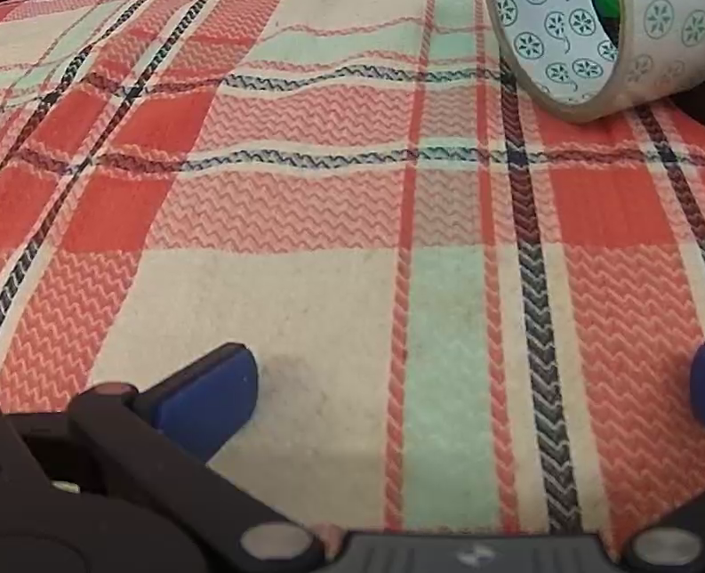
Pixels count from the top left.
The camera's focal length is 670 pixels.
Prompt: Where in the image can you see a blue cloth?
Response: I can't find the blue cloth in this picture.

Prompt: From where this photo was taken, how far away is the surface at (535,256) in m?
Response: Approx. 0.157 m

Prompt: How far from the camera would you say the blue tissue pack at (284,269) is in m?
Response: I can't answer that: there isn't a blue tissue pack in the photo.

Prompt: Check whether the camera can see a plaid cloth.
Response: Yes

